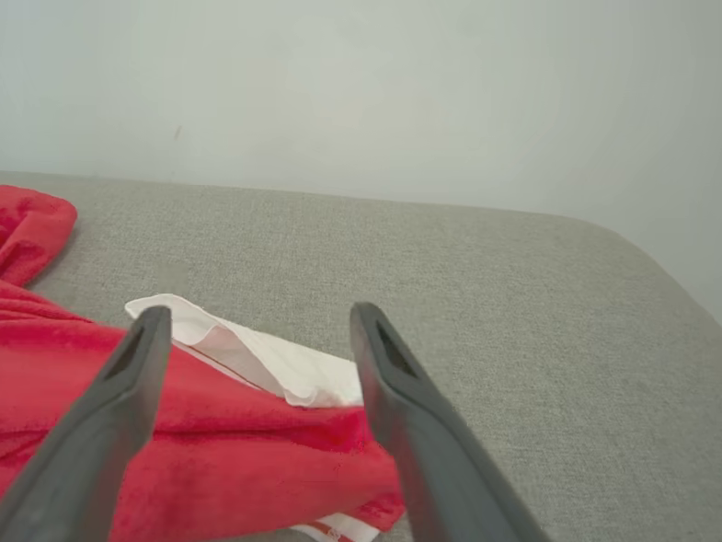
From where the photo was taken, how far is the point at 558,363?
0.30 metres

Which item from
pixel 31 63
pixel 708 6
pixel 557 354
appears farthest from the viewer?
pixel 708 6

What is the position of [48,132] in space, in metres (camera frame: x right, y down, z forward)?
(-0.410, -0.186, 0.545)

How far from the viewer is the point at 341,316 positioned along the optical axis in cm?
29.8

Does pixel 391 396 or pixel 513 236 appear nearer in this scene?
pixel 391 396

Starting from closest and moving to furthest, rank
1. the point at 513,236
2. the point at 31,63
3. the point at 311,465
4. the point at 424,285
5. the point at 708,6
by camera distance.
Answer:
1. the point at 311,465
2. the point at 424,285
3. the point at 513,236
4. the point at 31,63
5. the point at 708,6

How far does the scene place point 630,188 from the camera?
672mm

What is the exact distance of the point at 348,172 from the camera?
619 mm

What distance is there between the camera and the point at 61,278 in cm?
27.7

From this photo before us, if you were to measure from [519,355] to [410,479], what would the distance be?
0.794 feet

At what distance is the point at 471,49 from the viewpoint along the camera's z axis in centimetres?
56.1

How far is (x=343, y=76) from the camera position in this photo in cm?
55.8

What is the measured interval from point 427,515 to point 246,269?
0.884 ft

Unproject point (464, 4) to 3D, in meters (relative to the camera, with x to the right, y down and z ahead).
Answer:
(0.109, -0.289, 0.536)

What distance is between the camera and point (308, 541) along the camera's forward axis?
0.607 ft

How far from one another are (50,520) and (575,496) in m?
0.24

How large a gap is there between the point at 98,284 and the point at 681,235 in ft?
2.51

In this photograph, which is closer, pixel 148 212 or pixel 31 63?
pixel 148 212

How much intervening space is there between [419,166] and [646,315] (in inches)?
13.04

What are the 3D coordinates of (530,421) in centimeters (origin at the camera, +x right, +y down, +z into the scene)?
(9.1, 8.3, 26.0)

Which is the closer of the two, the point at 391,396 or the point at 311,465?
the point at 391,396

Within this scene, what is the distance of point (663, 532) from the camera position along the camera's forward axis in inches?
8.88

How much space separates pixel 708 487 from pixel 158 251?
14.16 inches
